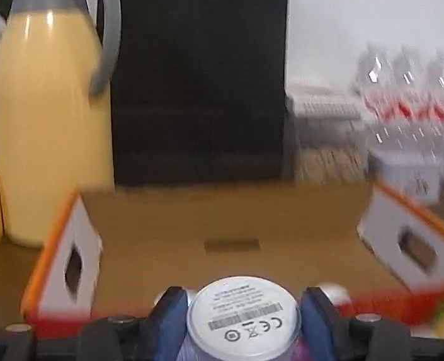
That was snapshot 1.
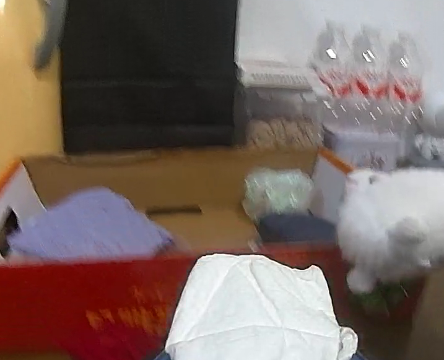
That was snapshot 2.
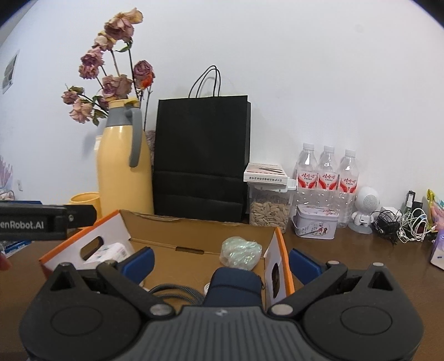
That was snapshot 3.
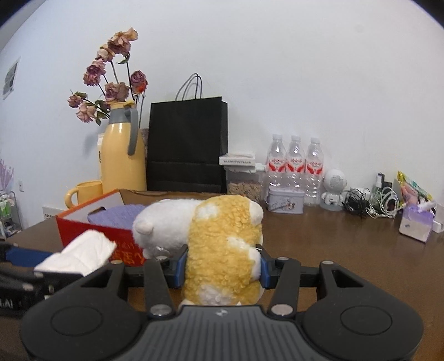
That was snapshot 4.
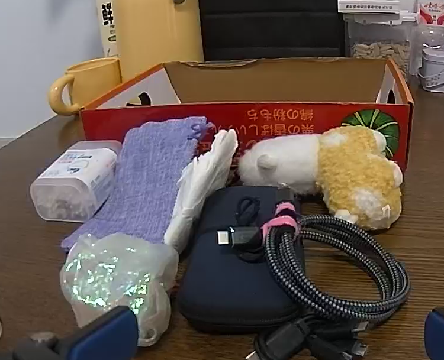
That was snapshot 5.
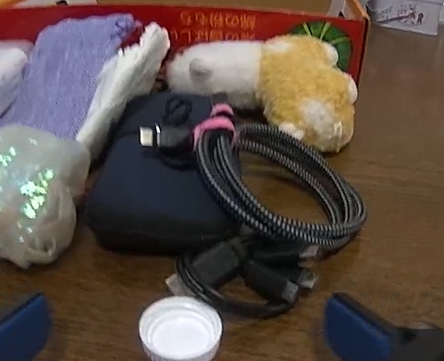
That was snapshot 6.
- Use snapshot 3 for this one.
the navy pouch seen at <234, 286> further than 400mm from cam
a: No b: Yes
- a
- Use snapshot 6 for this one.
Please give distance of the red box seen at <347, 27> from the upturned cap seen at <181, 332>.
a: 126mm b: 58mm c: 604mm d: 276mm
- d
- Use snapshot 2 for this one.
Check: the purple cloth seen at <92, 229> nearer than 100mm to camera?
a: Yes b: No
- b
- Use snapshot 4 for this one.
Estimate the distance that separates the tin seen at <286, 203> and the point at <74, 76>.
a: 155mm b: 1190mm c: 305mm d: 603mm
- b
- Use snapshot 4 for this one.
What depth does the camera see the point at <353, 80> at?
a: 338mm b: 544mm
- b
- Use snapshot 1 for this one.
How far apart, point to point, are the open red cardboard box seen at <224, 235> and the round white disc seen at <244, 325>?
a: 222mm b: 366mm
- b
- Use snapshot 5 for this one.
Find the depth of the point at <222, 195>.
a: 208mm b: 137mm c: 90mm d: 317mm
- d
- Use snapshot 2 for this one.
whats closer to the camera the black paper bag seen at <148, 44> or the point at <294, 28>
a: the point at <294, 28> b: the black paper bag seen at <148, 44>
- b
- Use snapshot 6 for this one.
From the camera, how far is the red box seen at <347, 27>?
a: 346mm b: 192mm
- a
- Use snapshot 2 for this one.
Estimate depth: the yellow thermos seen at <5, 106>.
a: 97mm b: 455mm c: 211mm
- b
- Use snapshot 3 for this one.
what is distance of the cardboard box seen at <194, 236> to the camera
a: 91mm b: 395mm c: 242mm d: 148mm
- b
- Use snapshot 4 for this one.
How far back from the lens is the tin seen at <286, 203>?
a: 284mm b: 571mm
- b
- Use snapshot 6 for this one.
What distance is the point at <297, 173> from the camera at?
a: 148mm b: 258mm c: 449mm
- b
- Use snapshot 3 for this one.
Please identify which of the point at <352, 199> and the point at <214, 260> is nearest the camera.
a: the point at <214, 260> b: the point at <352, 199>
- a
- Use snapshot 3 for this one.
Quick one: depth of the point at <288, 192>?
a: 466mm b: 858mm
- a
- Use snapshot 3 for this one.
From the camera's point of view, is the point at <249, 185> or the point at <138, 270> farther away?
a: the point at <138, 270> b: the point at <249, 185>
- b
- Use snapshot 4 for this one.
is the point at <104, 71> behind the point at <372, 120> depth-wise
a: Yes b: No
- b
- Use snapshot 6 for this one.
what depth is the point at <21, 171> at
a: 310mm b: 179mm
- b
